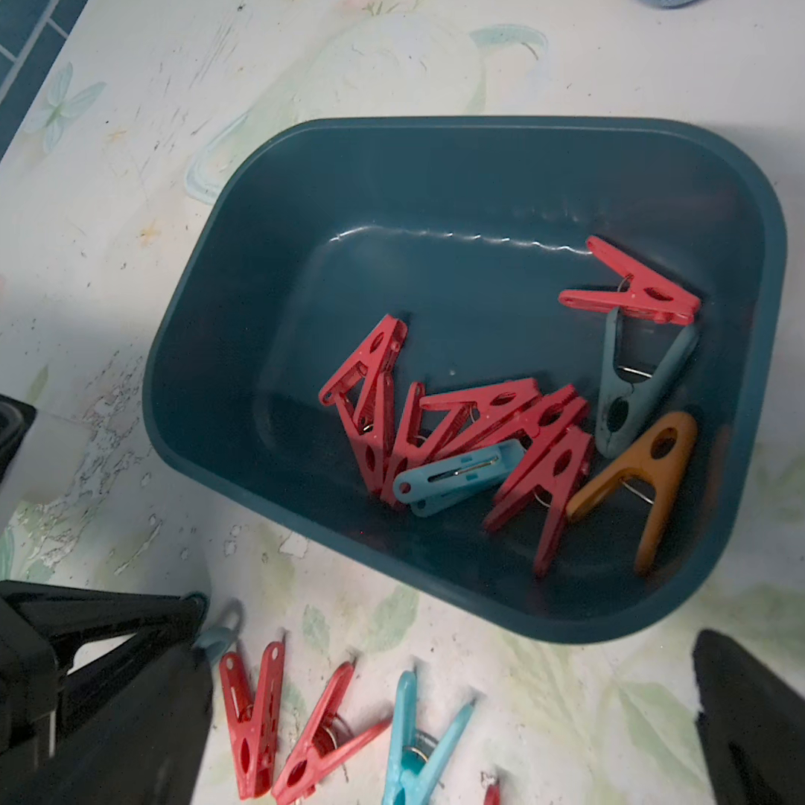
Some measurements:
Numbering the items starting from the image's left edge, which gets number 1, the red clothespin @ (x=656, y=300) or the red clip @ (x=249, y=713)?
the red clip

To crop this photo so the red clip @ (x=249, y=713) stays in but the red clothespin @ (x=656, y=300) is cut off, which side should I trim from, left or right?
right

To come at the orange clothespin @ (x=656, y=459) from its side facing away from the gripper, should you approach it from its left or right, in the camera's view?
right

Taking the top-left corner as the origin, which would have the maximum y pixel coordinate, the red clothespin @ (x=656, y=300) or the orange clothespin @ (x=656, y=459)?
the orange clothespin

